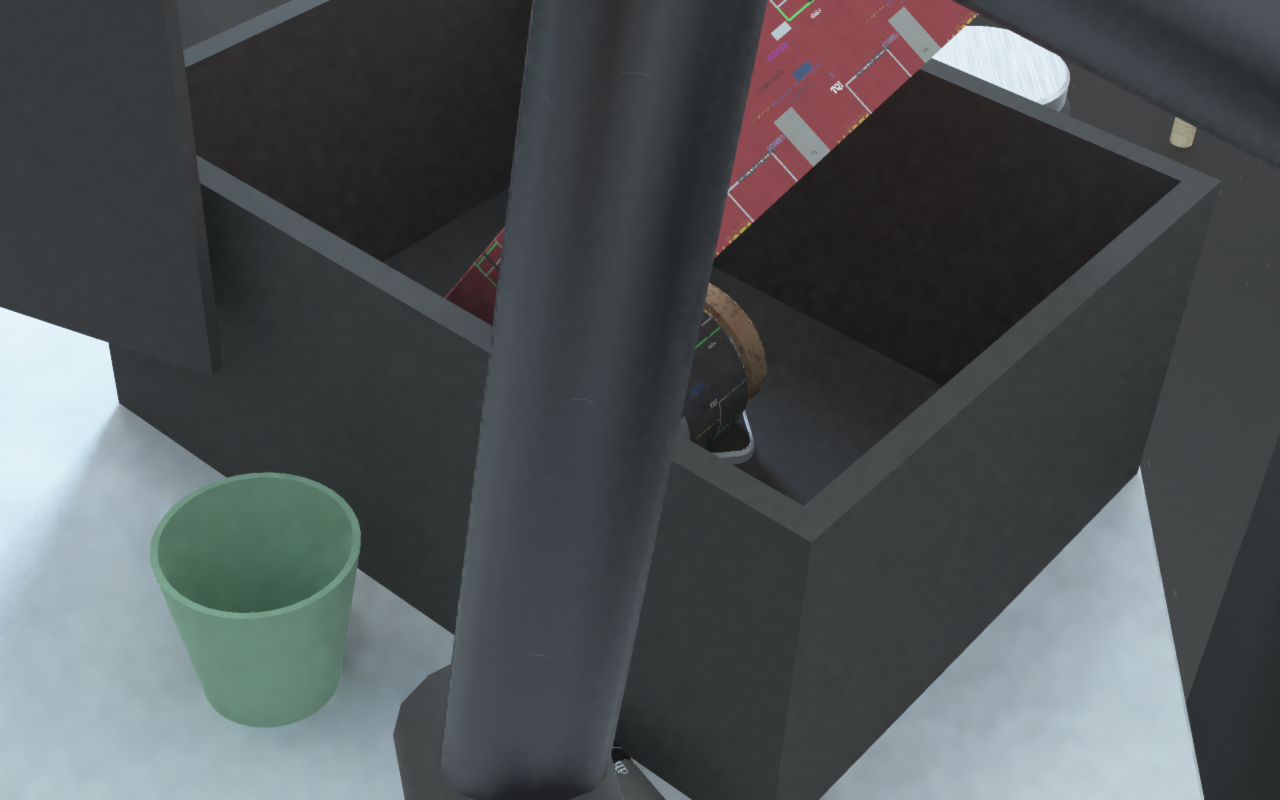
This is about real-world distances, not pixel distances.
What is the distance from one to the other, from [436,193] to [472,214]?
0.034 meters

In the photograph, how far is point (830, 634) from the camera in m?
0.688

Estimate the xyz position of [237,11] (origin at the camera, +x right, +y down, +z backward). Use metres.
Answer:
(-0.537, -0.518, -2.530)

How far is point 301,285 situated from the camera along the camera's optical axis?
0.767m

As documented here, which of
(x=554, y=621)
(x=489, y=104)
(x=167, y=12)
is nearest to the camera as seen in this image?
(x=554, y=621)

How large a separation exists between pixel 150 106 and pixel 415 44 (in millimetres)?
265

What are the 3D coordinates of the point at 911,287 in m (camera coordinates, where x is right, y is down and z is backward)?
(0.135, -0.056, -0.946)

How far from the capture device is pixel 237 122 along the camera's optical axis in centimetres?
89.1

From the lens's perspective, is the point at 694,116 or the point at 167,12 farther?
the point at 167,12

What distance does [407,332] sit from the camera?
2.405 feet

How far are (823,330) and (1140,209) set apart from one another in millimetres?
209

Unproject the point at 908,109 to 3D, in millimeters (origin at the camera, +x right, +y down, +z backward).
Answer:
(126, -137, -893)

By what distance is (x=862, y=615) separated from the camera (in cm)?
70.6

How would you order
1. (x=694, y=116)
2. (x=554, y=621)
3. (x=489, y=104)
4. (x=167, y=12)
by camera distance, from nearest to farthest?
(x=694, y=116) < (x=554, y=621) < (x=167, y=12) < (x=489, y=104)

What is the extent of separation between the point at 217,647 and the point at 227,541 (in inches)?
2.53

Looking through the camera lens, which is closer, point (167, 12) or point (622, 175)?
point (622, 175)

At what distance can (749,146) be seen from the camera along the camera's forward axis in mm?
699

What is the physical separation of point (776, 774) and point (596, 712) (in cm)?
25.6

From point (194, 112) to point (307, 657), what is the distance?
26.9 centimetres

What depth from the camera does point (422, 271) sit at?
1.020 meters

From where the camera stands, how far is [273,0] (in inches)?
100.68

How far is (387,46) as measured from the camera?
0.949m
